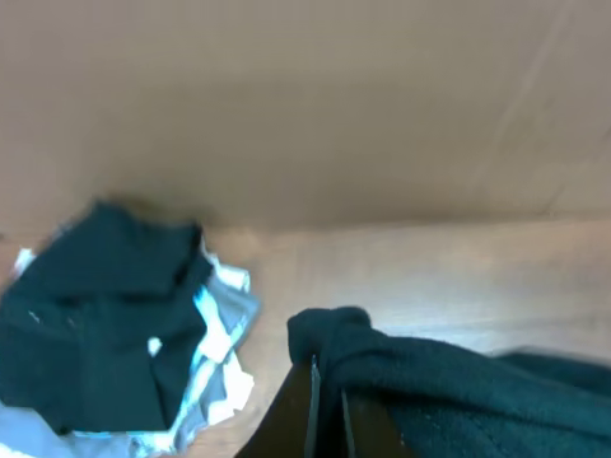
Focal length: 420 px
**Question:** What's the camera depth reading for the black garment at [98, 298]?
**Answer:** The distance between the lens and the black garment at [98, 298] is 39.2 centimetres.

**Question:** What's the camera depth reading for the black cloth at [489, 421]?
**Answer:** The distance between the lens and the black cloth at [489, 421] is 9.9 centimetres.

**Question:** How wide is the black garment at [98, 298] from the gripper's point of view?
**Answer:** The black garment at [98, 298] is approximately 19.0 centimetres in width.

